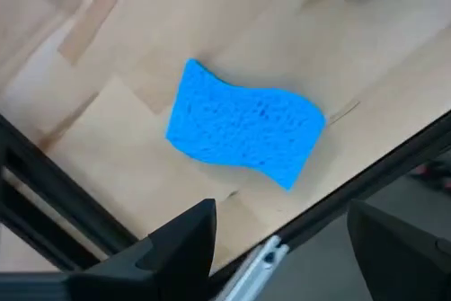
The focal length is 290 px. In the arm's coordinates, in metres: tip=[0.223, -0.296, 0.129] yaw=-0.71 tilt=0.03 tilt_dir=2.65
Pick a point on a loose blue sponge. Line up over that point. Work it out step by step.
Loose blue sponge: at (243, 125)
Going straight down, the gripper lands at: (277, 136)
Offset right in the picture ≈ -0.025 m
Offset up in the picture ≈ 0.008 m
Picture right, in the arm's axes = (cos(yaw), sin(yaw)) = (cos(-0.71), sin(-0.71)) = (0.758, -0.652)
Picture up, in the arm's axes = (-sin(yaw), cos(yaw)) = (0.652, 0.758)
Move = offset right × picture right + offset up × picture up = -0.025 × (0.758, -0.652) + 0.008 × (0.652, 0.758) = (-0.014, 0.022) m
New position = tip + move = (0.223, -0.296) + (-0.014, 0.022) = (0.209, -0.274) m
Distance to move = √((-0.014)² + 0.022²) = 0.026 m
Lined up to begin with (within 0.02 m)? 0.026 ≥ 0.02, so no
